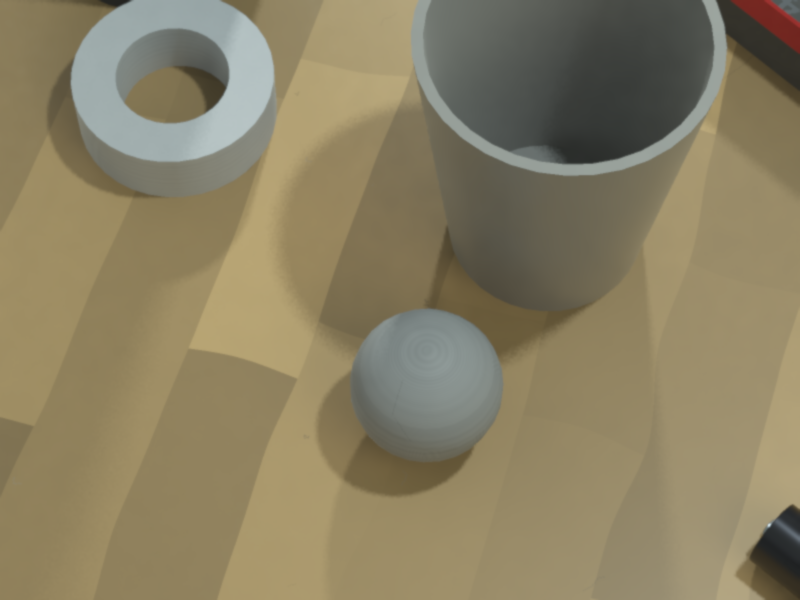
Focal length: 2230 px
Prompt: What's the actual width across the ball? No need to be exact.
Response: 39 mm

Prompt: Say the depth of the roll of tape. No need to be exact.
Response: 614 mm

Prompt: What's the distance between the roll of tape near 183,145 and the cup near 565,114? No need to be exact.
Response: 106 mm

